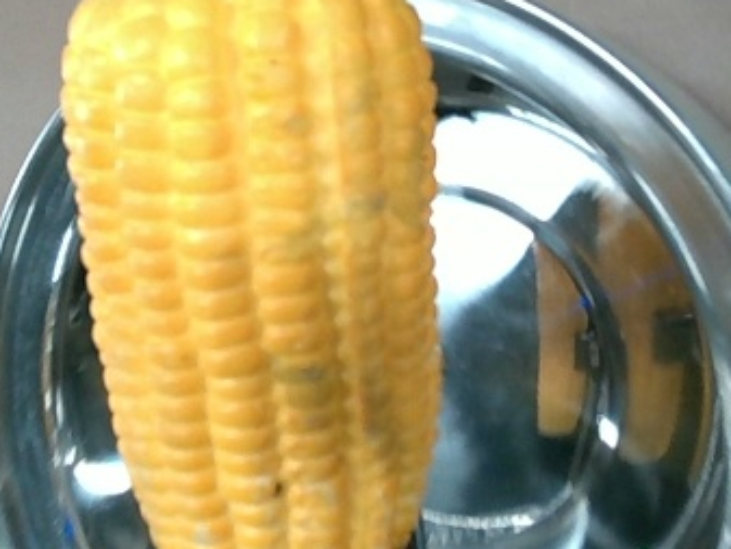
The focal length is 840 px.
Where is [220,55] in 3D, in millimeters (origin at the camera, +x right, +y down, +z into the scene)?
(-17, -26, 97)

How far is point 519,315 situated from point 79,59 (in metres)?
0.239

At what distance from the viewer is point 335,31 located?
9.9cm

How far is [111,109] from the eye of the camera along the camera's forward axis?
99 millimetres

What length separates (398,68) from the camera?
10.3 centimetres

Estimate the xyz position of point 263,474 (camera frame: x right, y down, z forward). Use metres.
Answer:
(-0.014, 0.027, 0.114)

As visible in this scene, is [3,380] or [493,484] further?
[493,484]

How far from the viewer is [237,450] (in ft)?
0.370

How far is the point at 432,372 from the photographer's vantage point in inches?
4.75

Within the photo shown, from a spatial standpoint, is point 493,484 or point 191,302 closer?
point 191,302

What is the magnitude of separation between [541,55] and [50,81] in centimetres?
31.0

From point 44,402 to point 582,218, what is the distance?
191 millimetres

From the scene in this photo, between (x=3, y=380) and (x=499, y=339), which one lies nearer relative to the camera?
(x=3, y=380)

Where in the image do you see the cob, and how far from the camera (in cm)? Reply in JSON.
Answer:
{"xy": [265, 328], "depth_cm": 10.7}

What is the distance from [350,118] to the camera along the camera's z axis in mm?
101

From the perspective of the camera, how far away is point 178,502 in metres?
0.118

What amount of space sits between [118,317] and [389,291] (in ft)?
0.117

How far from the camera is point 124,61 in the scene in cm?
9.7
